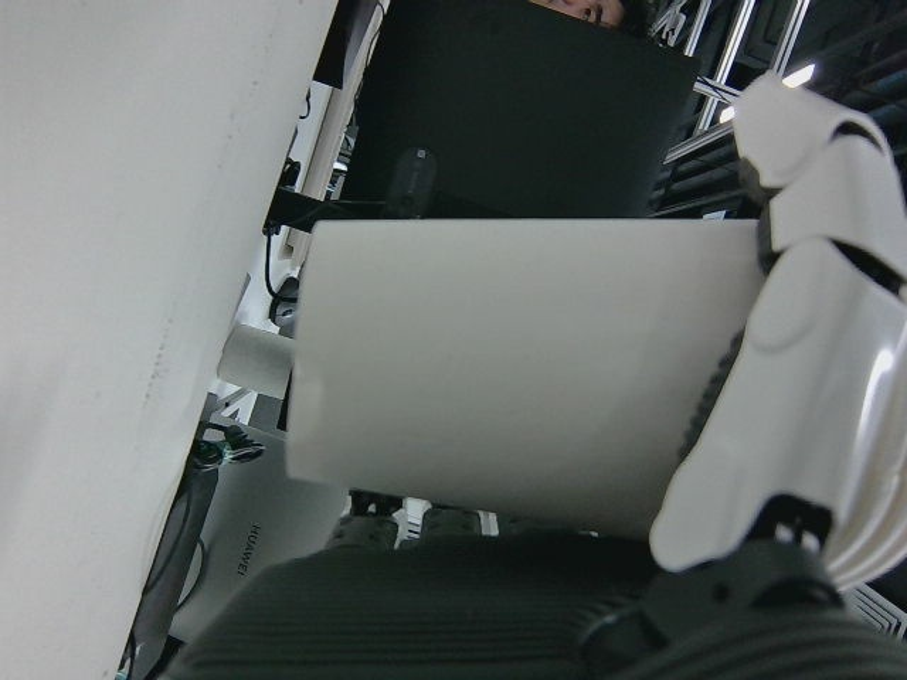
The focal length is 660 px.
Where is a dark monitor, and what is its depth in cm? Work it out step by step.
Position in the image: (543, 112)
Endpoints: (363, 84), (665, 149)
Apparent span = √((665 − 363)² + (149 − 84)²) = 309 px
Physical span ≈ 32.1 cm
Depth = focal length × physical span / apparent span = 660 × 32.1 / 309 = 68.6 cm
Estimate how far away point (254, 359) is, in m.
0.86
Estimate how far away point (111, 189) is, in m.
0.27
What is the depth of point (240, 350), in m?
0.86
